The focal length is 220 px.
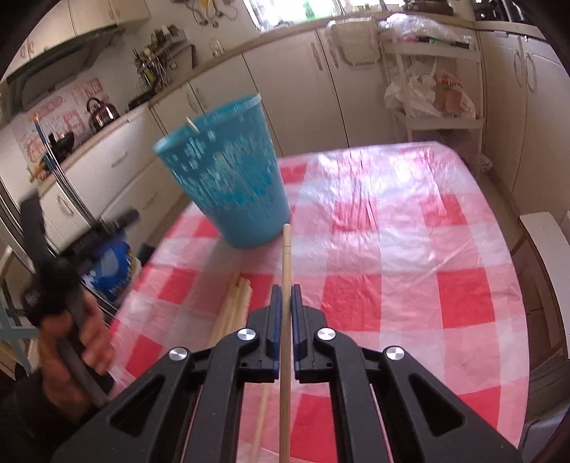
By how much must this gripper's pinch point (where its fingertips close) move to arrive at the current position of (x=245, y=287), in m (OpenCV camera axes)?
(-0.045, 0.016, 0.102)

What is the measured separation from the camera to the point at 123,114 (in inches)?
49.01

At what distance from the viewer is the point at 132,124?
0.97 meters

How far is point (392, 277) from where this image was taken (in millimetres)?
185

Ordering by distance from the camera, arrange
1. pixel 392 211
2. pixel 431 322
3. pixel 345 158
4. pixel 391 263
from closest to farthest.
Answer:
pixel 431 322 → pixel 391 263 → pixel 392 211 → pixel 345 158

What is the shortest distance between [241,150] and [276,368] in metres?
0.18

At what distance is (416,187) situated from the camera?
0.25m

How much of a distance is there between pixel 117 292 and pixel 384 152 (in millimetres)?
869

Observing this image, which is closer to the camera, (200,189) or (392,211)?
(200,189)

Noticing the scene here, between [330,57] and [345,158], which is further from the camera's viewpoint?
[330,57]

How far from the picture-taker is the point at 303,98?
892 millimetres

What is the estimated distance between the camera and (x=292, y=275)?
22.6 centimetres

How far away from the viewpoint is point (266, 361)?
71 mm

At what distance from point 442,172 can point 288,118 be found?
0.94m

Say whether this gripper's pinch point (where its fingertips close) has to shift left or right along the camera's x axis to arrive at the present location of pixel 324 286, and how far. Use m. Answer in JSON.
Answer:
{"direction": "right", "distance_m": 0.035}

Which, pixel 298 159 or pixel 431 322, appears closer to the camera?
pixel 431 322

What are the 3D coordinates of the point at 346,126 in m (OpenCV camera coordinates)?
(0.292, -0.542, 0.943)

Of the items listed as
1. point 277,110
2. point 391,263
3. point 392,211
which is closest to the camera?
point 391,263

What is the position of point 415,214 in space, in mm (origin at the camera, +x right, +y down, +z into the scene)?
(149, -27, 222)

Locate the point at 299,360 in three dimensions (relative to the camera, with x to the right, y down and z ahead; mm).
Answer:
(5, 45, 71)

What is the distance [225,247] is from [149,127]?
136.2 cm

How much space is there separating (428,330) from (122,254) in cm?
83.9

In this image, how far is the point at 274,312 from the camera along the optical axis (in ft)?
0.31

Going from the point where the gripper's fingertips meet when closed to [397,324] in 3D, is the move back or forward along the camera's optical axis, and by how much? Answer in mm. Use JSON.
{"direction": "forward", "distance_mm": 25}

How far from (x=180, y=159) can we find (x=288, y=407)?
20.6cm

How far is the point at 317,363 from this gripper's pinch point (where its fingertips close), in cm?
6.2

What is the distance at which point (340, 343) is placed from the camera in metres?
0.07
